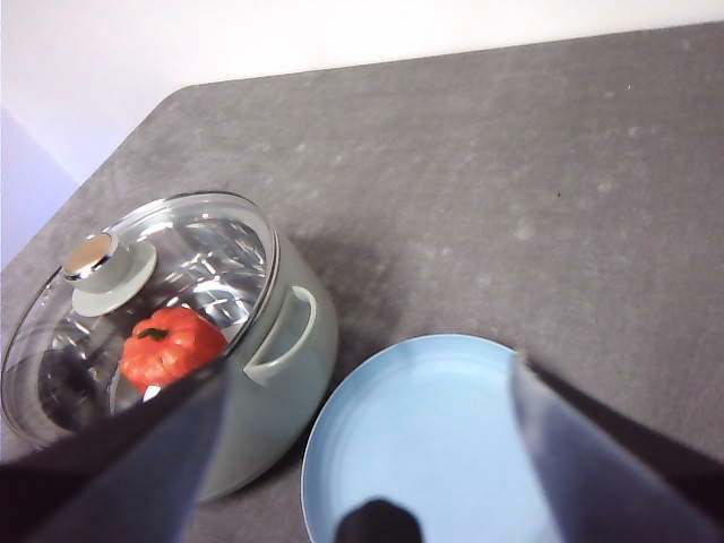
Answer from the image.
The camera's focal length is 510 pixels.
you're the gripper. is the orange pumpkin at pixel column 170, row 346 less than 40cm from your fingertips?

Yes

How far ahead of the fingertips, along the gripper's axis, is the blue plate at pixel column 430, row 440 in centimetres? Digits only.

19.8

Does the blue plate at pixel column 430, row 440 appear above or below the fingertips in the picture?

Below

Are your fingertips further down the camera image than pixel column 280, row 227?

Yes

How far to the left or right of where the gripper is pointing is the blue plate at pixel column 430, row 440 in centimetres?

right by 4.5

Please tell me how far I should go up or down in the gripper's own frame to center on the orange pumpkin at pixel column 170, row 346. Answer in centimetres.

down by 12.8

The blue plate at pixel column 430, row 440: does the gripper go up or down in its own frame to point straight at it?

down

